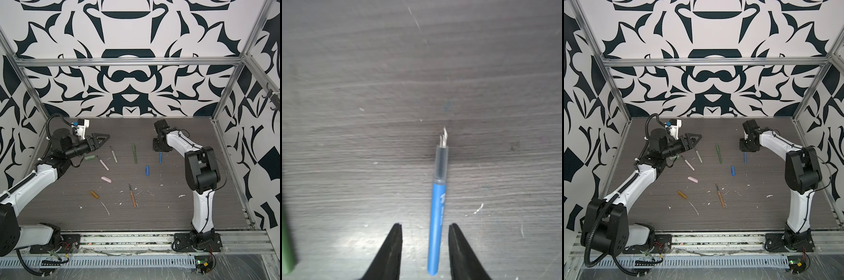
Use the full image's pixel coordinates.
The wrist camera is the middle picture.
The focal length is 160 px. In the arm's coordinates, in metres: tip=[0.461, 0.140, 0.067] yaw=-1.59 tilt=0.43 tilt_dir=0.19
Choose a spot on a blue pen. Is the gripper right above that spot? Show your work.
Blue pen: pixel (437, 218)
Where the gripper would land: (429, 197)
Gap right in the image: about 0.007 m
Gap up in the image: about -0.013 m
Image right, in the arm's axes = (cos(yaw), sin(yaw)) = (cos(-1.59), sin(-1.59)) = (-0.019, -1.000)
Image up, in the arm's axes = (-sin(yaw), cos(yaw)) = (1.000, -0.019)
Move = gap right * image right + gap up * image up = 0.007 * (-0.019, -1.000) + (-0.013) * (1.000, -0.019) = (-0.013, -0.007) m
Target = tip + move = (0.461, 0.140) + (-0.013, -0.007) = (0.448, 0.133) m
Distance to move = sqrt((-0.013)^2 + (-0.007)^2) = 0.015 m
Lined up (within 0.02 m)? 0.015 < 0.02, so yes
